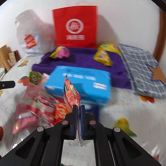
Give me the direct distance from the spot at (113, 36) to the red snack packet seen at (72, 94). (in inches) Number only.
18.8
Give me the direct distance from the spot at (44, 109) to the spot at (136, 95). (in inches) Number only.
10.9
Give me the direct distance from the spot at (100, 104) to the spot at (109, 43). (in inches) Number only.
15.4
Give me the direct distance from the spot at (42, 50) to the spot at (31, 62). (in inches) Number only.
4.1
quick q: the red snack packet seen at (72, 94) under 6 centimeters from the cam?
no
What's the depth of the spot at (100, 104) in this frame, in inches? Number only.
7.2
